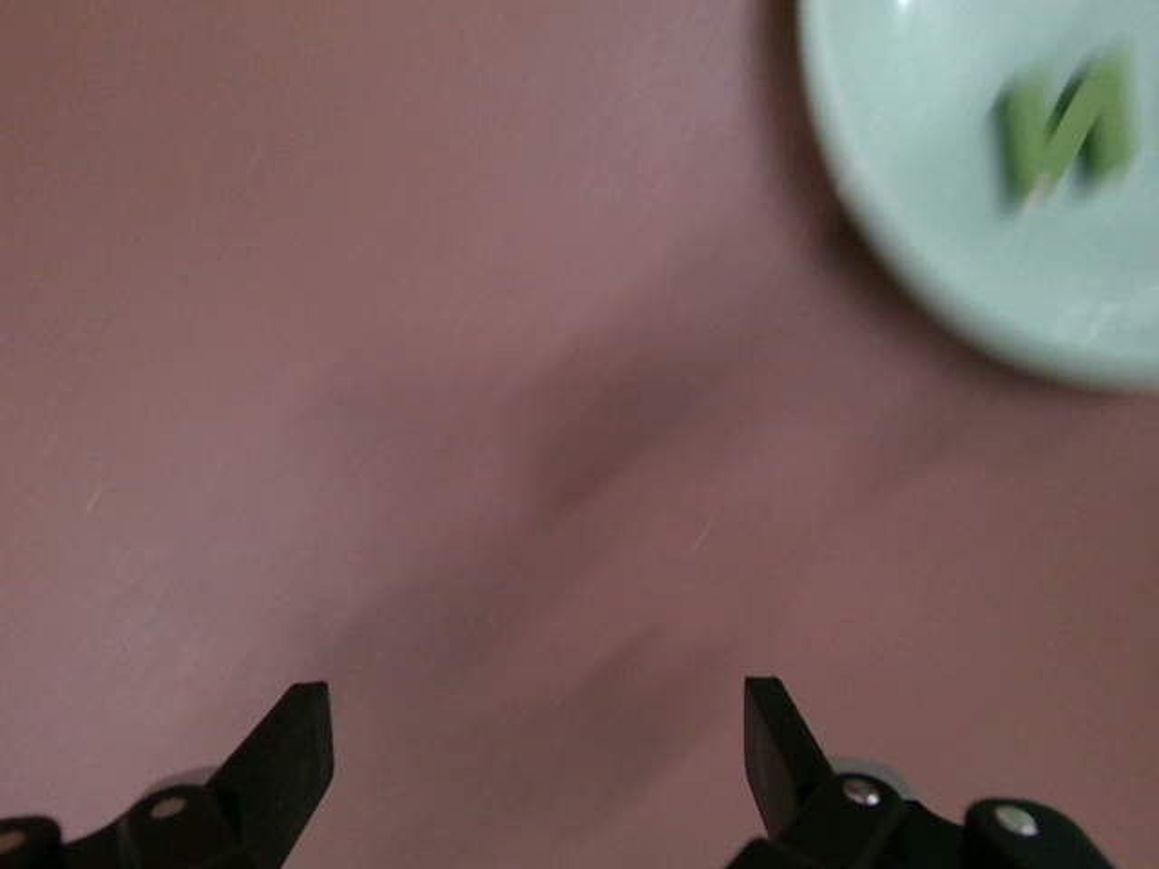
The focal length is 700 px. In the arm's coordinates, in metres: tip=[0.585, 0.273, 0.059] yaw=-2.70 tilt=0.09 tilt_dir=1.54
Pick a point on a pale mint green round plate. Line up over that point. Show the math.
Pale mint green round plate: at (1047, 281)
Where the gripper would land: (555, 584)
Error right in the picture: about 0.138 m
Error up in the picture: about 0.094 m
Picture right, in the arm's axes = (cos(yaw), sin(yaw)) = (cos(-2.70), sin(-2.70)) = (-0.904, -0.427)
Picture up, in the arm's axes = (-sin(yaw), cos(yaw)) = (0.427, -0.904)
Move = error right * picture right + error up * picture up = 0.138 * (-0.904, -0.427) + 0.094 * (0.427, -0.904) = (-0.085, -0.144) m
Goal = tip + move = (0.585, 0.273) + (-0.085, -0.144) = (0.500, 0.129) m
Length of the move = sqrt((-0.085)^2 + (-0.144)^2) = 0.167 m
Lined up before the move (within 0.02 m)? 0.167 >= 0.02, so no
